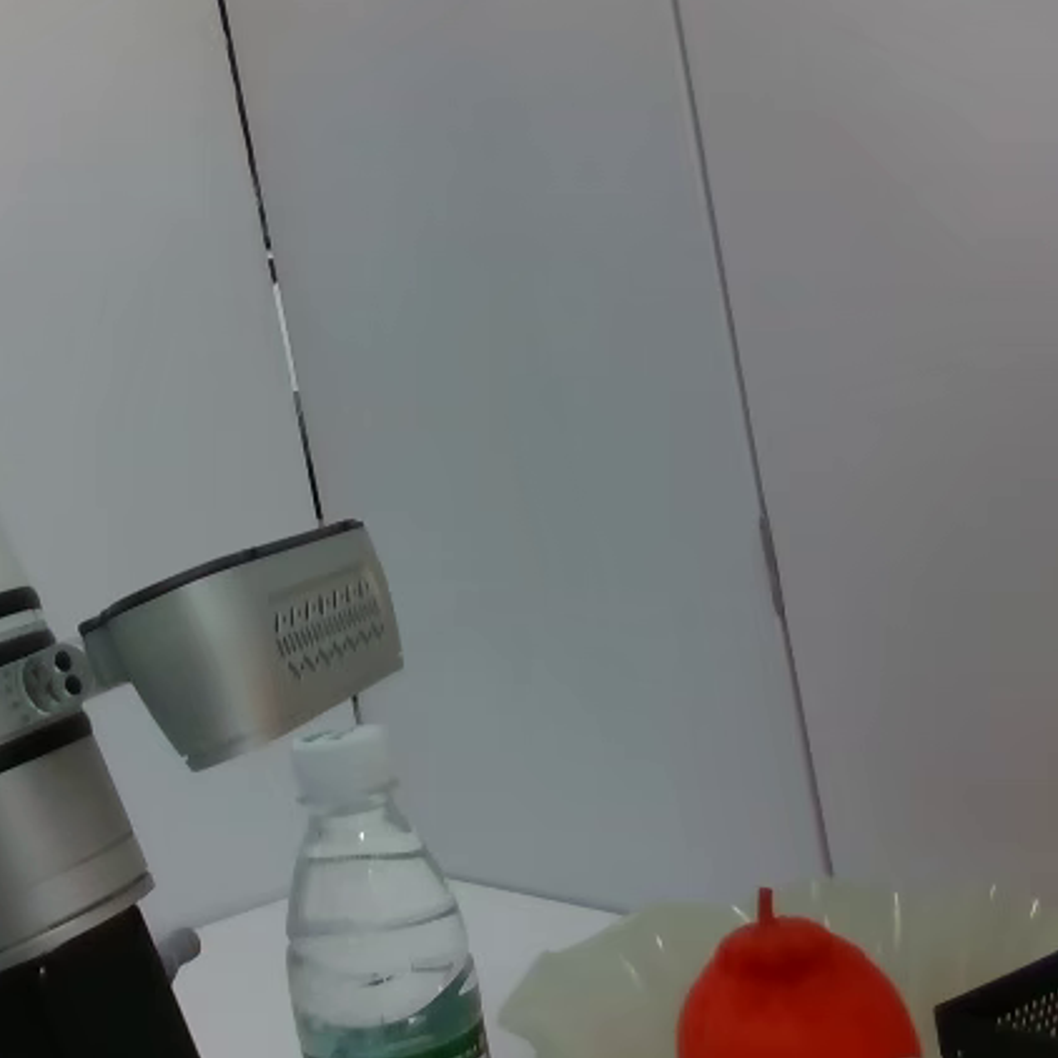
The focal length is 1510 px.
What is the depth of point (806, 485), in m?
0.682
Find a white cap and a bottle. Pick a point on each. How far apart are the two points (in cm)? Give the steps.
White cap: pixel (339, 765), depth ≈ 47.8 cm
Bottle: pixel (379, 958), depth ≈ 47.3 cm
Offset in the image plane ≈ 6.0 cm
Depth offset = 47.8 - 47.3 = 0.5 cm
Distance = sqrt(offset in the image plane^2 + depth offset^2) = sqrt(6.0^2 + 0.5^2) = 6.0 cm
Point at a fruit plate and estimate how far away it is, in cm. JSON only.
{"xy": [595, 1004], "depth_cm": 59.8}
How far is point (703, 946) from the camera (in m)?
0.630
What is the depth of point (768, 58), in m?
0.656
